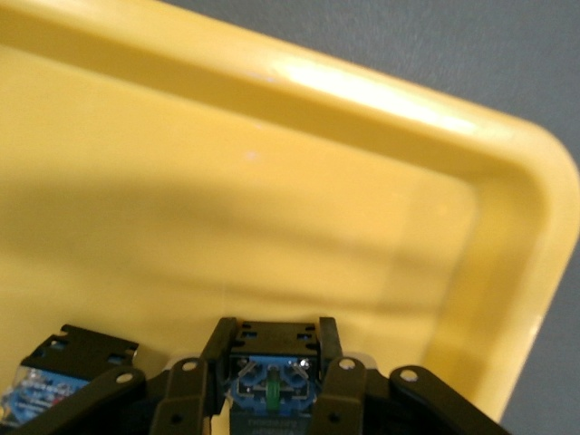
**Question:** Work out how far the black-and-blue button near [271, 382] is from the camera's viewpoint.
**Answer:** 129 mm

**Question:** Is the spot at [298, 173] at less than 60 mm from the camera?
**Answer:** no

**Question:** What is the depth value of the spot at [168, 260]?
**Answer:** 150 mm

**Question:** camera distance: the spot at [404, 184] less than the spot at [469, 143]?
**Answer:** no

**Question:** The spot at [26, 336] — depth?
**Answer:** 150 mm

